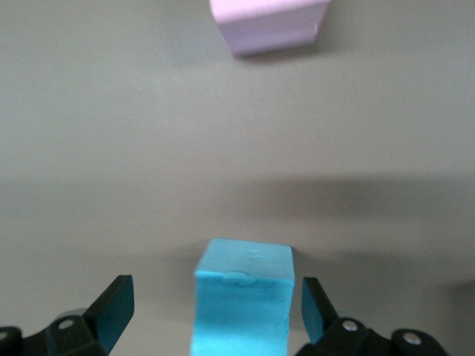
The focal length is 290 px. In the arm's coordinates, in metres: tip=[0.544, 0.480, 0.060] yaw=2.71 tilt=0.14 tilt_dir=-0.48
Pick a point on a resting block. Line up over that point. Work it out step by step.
Resting block: pixel (245, 278)
Going straight down, the gripper lands at: (223, 275)
Offset right in the image: about 0.014 m
Offset up in the image: about -0.001 m
Image right, in the arm's axes = (cos(yaw), sin(yaw)) = (cos(2.71), sin(2.71)) = (-0.908, 0.418)
Image up, in the arm's axes = (-sin(yaw), cos(yaw)) = (-0.418, -0.908)
Move = offset right * image right + offset up * image up = 0.014 * (-0.908, 0.418) + (-0.001) * (-0.418, -0.908) = (-0.012, 0.007) m
Goal = tip + move = (0.544, 0.480) + (-0.012, 0.007) = (0.532, 0.487) m
Length of the move = sqrt((-0.012)^2 + 0.007^2) = 0.014 m
Lined up before moving (within 0.02 m)? 0.014 < 0.02, so yes
